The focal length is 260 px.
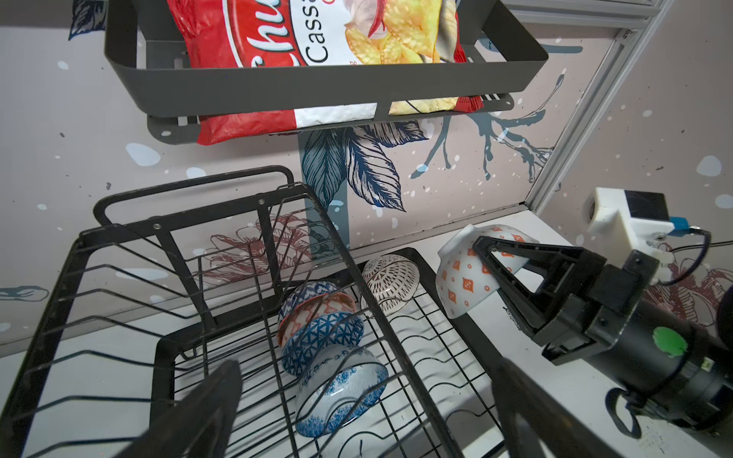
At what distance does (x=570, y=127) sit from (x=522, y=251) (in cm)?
59.5

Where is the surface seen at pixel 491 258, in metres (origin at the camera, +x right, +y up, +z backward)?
(0.111, -0.029, -0.226)

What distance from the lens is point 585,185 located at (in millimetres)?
643

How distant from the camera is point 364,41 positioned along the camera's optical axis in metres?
0.230

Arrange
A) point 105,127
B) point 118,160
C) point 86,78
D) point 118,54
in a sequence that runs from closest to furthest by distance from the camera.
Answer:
point 118,54 → point 86,78 → point 105,127 → point 118,160

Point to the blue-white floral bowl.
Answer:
[340, 391]

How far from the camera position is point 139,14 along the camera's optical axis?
22.6cm

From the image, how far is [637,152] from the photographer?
53.9 cm

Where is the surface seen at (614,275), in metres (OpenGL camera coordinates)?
(0.156, -0.030, -0.160)

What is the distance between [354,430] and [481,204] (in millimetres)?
575

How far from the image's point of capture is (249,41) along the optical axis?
0.202m

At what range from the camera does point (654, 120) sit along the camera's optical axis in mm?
506

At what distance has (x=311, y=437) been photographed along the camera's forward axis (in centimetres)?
30.7

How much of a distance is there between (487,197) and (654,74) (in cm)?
36.2

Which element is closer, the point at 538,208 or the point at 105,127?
the point at 105,127

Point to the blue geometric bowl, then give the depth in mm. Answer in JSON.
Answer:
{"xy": [321, 340], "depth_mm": 312}

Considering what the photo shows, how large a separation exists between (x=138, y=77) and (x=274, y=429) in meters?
0.380

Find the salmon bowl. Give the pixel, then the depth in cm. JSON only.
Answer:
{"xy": [317, 313], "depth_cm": 32.3}

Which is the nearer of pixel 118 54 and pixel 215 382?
pixel 215 382

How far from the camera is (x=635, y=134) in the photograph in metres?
0.535
